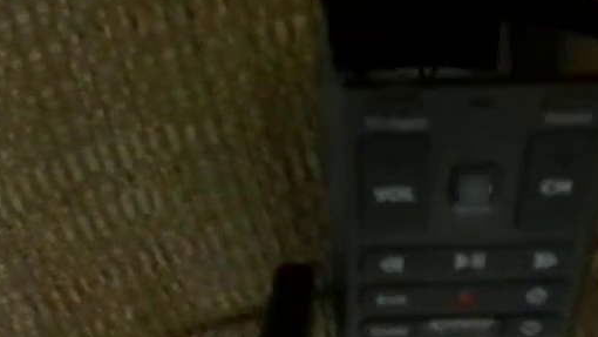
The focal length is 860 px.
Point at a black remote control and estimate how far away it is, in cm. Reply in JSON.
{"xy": [481, 55], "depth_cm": 12.4}
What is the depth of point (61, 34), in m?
0.15
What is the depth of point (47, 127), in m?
0.16
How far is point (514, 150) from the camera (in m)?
0.13
